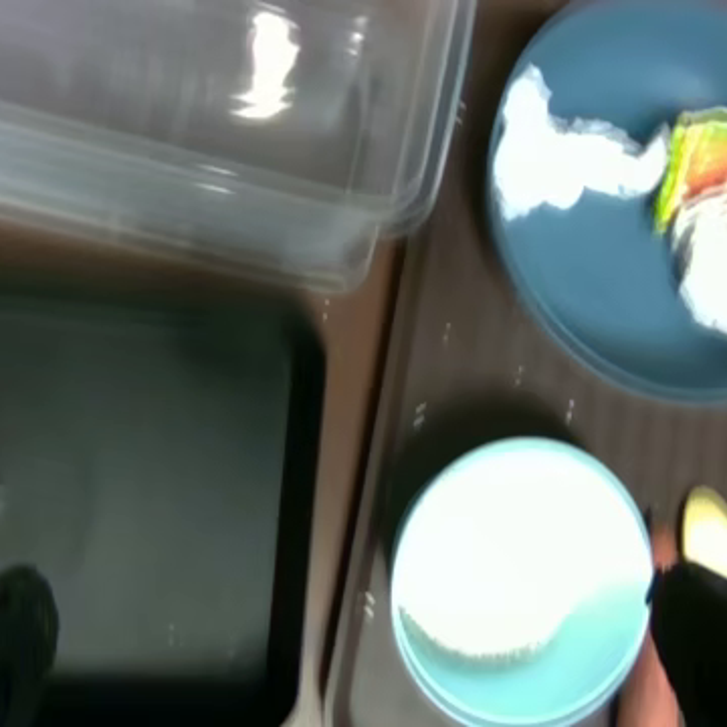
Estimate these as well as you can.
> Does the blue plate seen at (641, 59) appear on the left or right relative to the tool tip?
right
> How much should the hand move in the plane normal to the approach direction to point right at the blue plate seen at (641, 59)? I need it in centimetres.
15.5 cm right; 6.6 cm up
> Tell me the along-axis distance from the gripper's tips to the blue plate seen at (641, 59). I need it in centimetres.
approx. 31.1 cm
